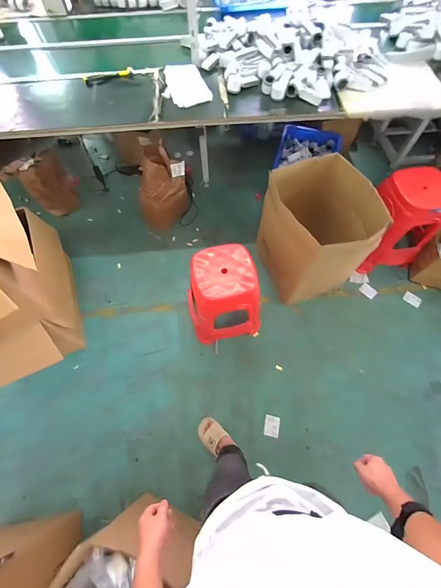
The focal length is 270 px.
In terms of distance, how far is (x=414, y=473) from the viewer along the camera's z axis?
4.227ft

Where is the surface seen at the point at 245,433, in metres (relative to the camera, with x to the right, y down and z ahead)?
(0.126, 0.712, 1.372)

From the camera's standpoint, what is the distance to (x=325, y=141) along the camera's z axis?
1.895 metres

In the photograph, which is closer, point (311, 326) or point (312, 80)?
point (312, 80)

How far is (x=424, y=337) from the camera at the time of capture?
154.9cm

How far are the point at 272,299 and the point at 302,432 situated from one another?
71.5 cm

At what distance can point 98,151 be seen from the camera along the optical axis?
2.146 m

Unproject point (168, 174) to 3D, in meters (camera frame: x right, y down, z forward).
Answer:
(-0.305, -0.701, 1.551)

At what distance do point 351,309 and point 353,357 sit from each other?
28.2 centimetres

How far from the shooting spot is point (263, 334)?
155.5cm

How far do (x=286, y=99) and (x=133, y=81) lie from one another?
30.69 inches

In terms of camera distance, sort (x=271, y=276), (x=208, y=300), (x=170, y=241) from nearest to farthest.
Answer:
(x=208, y=300)
(x=271, y=276)
(x=170, y=241)

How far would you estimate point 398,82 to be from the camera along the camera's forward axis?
1.253 m

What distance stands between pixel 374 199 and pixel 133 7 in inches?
73.61

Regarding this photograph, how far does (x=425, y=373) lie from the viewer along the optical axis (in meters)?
1.439

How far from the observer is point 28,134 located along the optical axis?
1.183 meters

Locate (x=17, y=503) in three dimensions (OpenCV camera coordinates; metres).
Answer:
(-0.874, 0.903, 1.143)

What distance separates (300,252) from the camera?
1381 mm

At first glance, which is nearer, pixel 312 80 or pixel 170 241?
pixel 312 80

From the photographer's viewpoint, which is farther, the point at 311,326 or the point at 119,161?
the point at 119,161

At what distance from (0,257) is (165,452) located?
43.43 inches

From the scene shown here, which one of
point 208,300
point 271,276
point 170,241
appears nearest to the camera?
point 208,300

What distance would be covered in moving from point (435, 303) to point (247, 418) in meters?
1.313
